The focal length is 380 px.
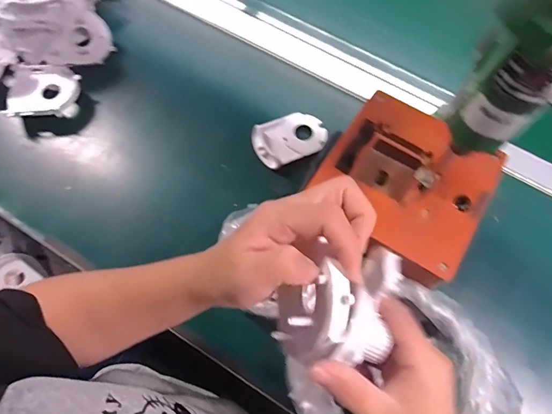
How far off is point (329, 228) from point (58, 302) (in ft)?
0.762

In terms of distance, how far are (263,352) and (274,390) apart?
0.118 ft

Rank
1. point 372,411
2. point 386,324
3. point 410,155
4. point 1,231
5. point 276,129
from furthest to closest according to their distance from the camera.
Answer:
point 1,231 → point 276,129 → point 410,155 → point 386,324 → point 372,411

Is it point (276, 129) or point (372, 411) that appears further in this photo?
point (276, 129)

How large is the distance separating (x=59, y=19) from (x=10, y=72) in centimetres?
8.5

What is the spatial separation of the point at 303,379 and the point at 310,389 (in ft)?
0.033

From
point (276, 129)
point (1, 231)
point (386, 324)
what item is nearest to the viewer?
point (386, 324)

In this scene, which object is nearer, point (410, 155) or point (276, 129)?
point (410, 155)

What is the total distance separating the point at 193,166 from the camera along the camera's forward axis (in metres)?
0.621

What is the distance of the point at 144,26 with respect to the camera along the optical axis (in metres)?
0.567

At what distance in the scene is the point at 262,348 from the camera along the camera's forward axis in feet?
1.209

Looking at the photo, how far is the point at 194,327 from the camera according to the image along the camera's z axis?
358 mm

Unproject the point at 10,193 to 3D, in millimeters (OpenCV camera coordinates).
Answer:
(-290, -14, 426)

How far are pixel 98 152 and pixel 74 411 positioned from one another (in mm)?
305

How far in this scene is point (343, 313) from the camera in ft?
0.682

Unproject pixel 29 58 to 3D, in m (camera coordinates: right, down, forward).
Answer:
(-0.297, -0.179, 0.469)

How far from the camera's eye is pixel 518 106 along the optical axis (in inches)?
8.63

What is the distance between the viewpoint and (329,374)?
19.9cm

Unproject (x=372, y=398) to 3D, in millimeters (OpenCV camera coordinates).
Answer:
(52, 102, 203)

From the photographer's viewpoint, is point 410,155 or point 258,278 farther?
point 410,155

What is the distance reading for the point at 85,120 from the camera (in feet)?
1.605

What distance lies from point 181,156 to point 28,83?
0.215 metres

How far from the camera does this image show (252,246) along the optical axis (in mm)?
216
